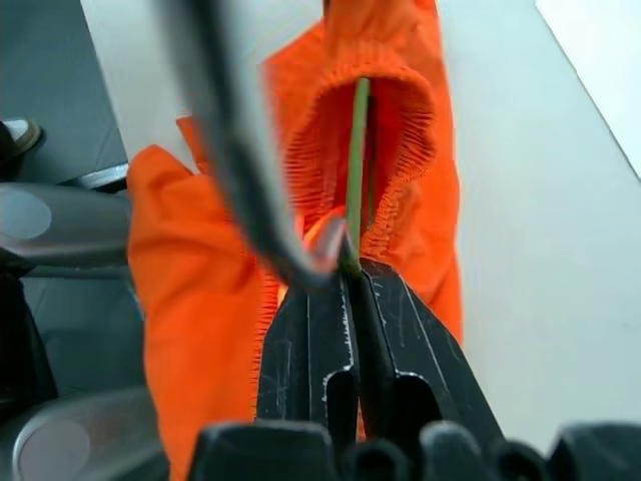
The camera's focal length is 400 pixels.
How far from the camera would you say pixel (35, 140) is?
104.0 cm
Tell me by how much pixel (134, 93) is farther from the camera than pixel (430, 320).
24.8 cm
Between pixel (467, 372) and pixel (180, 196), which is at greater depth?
pixel (180, 196)
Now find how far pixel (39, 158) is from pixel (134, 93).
93.8 cm
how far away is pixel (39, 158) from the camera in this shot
104.2 cm
